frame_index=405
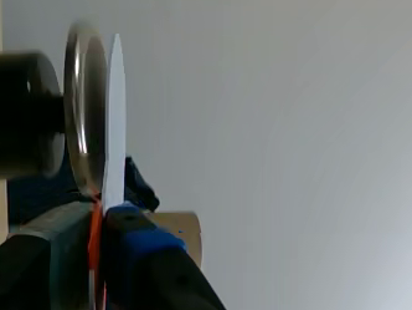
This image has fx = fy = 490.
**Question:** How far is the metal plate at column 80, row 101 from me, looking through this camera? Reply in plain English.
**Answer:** The distance from the camera to the metal plate at column 80, row 101 is 0.12 m.

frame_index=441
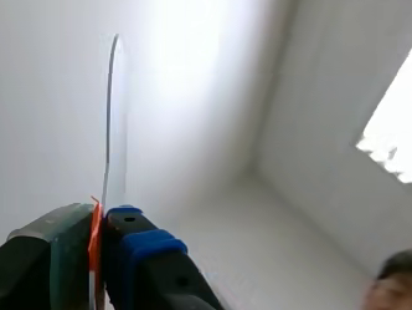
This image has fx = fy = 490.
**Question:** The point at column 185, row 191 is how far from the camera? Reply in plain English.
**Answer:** Seen from the camera, the point at column 185, row 191 lies at a depth of 2.45 m.

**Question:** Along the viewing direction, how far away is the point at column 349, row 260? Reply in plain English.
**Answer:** The point at column 349, row 260 sits 2.69 m from the camera.

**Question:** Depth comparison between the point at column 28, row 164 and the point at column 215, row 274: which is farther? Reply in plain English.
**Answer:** Between the point at column 28, row 164 and the point at column 215, row 274, the more distant from the lens is the point at column 215, row 274.

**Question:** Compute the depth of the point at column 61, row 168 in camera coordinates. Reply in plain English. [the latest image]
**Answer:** The camera is separated from the point at column 61, row 168 by 1.60 m.

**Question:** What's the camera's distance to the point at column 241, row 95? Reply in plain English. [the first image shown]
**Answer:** Measured from the camera, the point at column 241, row 95 is 1.06 m away.

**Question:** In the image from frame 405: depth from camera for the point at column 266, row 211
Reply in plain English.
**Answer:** The distance between the lens and the point at column 266, row 211 is 1.22 m.

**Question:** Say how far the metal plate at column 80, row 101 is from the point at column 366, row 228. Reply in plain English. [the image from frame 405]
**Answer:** A string stretched from the metal plate at column 80, row 101 to the point at column 366, row 228 would measure 1.24 m.

